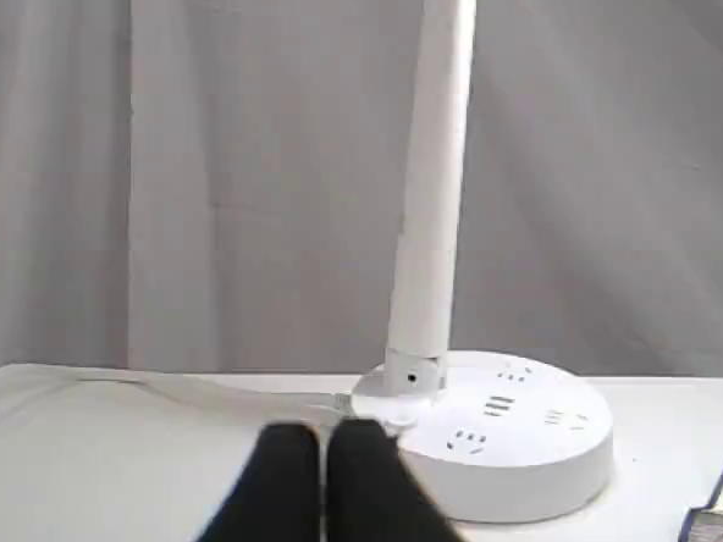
91cm: is the surface at [688, 86] farther than that from the camera? (Y/N)

Y.

Checking: how far is the surface at [702, 208] from my camera right now?

164cm.

Which lies at a shorter distance from the camera: the surface at [71, 233] or the surface at [660, 512]?

The surface at [660, 512].

i need the depth for the surface at [167, 66]

142cm.

If you measured straight from the surface at [71, 233] to the surface at [73, 269] with a ruler, what would you get?

5cm.

